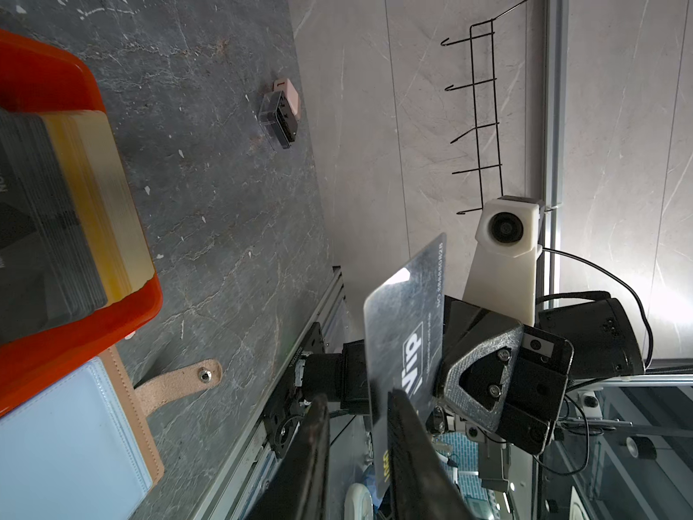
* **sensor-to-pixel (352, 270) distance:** 72.7 cm
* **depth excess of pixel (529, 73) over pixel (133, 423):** 31.9 cm
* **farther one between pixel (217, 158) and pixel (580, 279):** Pixel (580, 279)
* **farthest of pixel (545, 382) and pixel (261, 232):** Pixel (261, 232)
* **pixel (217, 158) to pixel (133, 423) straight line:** 22.4 cm
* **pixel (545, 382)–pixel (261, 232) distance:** 32.7 cm
